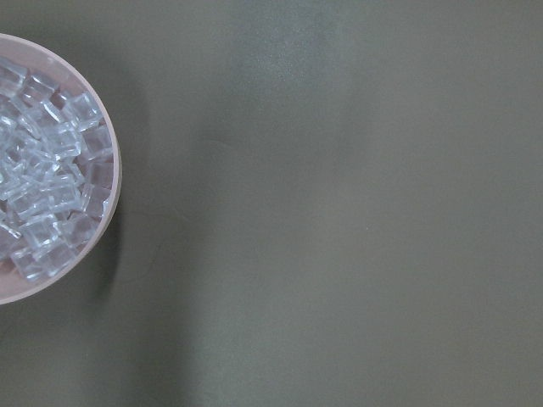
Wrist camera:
In this image, the depth of the spot at x=358, y=366 is roughly 15.5 inches.
The spot at x=451, y=352 and the spot at x=385, y=262 are 4.6 inches apart.
The 3D distance between the spot at x=131, y=366 and the spot at x=208, y=57 comes to 12.3 inches.
The z-distance from the camera to the spot at x=208, y=164 is 15.3 inches.
distance from the spot at x=374, y=296 to the spot at x=208, y=164 is roughly 8.5 inches
The picture puts the spot at x=374, y=296 at a depth of 15.7 inches.
The camera sees the spot at x=451, y=352 at a depth of 15.9 inches.
